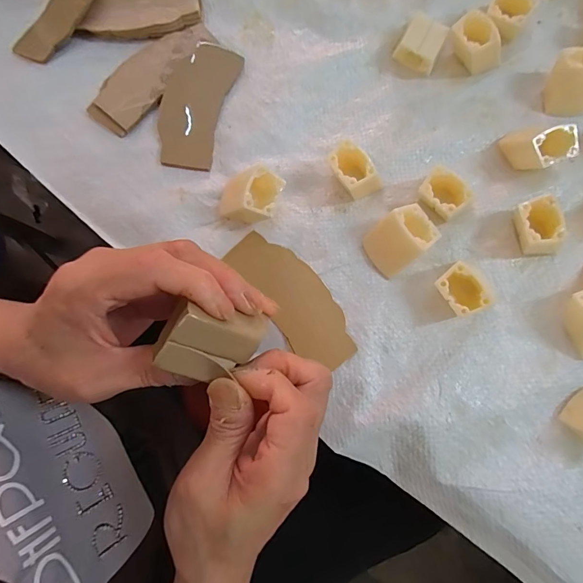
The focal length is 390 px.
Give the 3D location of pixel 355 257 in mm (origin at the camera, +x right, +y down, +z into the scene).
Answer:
(49, -26, 293)

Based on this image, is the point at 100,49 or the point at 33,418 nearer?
the point at 33,418

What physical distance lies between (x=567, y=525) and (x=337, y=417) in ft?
0.53

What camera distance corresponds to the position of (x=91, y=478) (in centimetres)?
24.3

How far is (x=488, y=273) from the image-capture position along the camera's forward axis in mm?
286

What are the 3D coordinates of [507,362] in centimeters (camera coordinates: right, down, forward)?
(15.4, 5.0, 26.8)

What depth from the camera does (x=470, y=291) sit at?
27.4 centimetres

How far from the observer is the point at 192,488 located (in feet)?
0.56

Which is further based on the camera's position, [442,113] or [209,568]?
[442,113]

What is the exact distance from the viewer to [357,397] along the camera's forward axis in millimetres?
270

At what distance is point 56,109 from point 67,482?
11.26 inches

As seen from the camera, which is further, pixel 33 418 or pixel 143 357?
pixel 33 418

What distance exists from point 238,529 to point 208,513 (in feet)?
0.05

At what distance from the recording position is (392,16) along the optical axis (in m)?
0.33

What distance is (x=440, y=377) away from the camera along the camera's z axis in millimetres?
265

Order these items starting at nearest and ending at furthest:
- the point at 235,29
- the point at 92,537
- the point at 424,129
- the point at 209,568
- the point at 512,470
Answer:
the point at 209,568 → the point at 92,537 → the point at 512,470 → the point at 424,129 → the point at 235,29

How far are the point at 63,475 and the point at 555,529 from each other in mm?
309

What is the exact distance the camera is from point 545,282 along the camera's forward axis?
28.2 cm

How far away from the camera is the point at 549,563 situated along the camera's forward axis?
0.805ft

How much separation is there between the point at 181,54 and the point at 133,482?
0.33 meters

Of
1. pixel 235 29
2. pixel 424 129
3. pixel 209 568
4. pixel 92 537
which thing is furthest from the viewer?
pixel 235 29

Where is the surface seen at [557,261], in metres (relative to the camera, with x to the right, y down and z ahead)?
(0.202, -0.023, 0.283)

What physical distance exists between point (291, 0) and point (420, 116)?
0.16m
